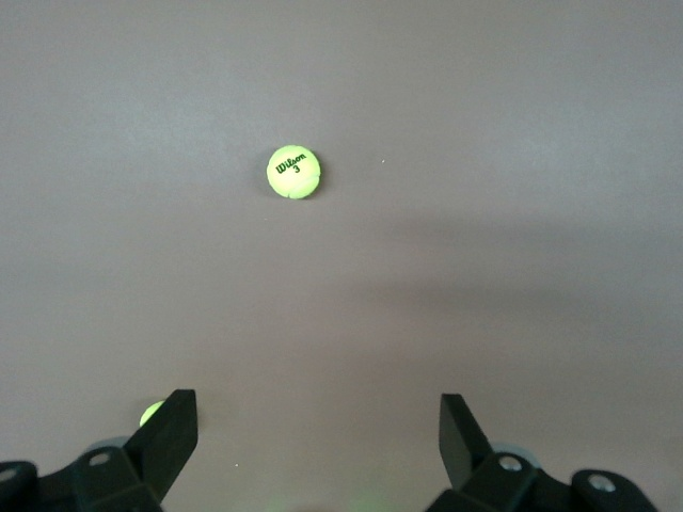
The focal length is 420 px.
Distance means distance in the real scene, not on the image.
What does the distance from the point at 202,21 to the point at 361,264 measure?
1.270ft

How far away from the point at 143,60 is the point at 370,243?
39.3 cm

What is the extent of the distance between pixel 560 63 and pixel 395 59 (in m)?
0.226

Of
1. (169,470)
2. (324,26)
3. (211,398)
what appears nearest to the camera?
(169,470)

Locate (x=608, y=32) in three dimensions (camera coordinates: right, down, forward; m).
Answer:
(0.354, -0.306, 0.551)

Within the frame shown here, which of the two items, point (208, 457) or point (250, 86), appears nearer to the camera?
point (250, 86)

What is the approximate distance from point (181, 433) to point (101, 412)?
2.053 ft

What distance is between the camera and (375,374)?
2.102ft

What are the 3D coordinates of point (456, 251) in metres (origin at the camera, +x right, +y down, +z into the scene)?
(0.163, -0.014, 0.605)

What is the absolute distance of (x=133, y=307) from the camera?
61.1 centimetres

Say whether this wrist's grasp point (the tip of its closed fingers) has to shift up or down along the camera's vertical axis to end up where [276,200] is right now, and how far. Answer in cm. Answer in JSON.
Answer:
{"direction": "up", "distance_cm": 14.8}

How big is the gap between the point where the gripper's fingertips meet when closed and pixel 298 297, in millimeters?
453

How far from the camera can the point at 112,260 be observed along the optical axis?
59.6 cm

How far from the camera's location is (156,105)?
0.556 m

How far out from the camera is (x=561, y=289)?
621 mm

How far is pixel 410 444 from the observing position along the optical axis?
66.6 cm

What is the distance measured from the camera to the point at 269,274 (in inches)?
23.84

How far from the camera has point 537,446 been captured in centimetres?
67.3

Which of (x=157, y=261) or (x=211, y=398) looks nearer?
(x=157, y=261)

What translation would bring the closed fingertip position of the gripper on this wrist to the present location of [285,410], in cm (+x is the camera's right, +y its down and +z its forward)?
(-8.3, 17.3, 48.5)

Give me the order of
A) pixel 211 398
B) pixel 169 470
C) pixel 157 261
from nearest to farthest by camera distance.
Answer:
pixel 169 470
pixel 157 261
pixel 211 398

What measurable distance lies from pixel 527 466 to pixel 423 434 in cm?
60.8

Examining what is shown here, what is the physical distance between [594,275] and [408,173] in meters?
0.324

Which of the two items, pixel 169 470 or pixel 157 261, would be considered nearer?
pixel 169 470

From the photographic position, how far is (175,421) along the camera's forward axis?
13.3cm

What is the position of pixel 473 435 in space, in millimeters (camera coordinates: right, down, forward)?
(37, 51, 119)

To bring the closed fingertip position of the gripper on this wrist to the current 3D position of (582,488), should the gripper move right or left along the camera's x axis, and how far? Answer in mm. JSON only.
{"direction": "right", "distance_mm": 66}
